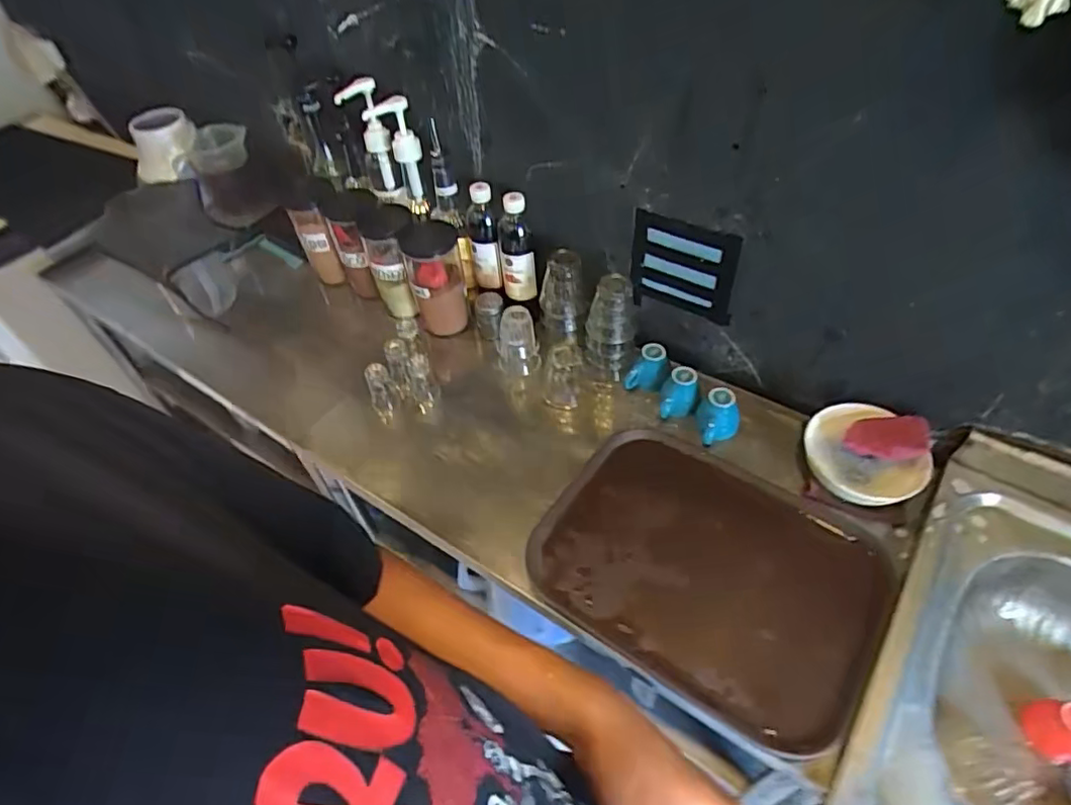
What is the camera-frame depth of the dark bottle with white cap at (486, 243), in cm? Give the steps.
Edge pixels: (475, 181), (490, 291)
Physical size across the view ≈ 18.3 cm
Size in pixels = √((490 - 475)² + (291 - 181)²) = 111 px
Focal length ≈ 600 px
Depth = focal length · physical size / size in pixels = 600 · 18.3 / 111 = 98.9 cm
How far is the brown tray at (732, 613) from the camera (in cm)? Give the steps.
Edge pixels: (570, 484), (864, 677)
Physical size across the view ≈ 44.3 cm
Size in pixels = √((864 - 570)² + (677 - 484)²) = 352 px
Depth = focal length · physical size / size in pixels = 600 · 44.3 / 352 = 75.5 cm
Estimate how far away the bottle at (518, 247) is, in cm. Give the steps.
Edge pixels: (509, 191), (523, 303)
Physical size across the view ≈ 18.3 cm
Size in pixels = √((523 - 509)² + (303 - 191)²) = 113 px
Depth = focal length · physical size / size in pixels = 600 · 18.3 / 113 = 97.2 cm
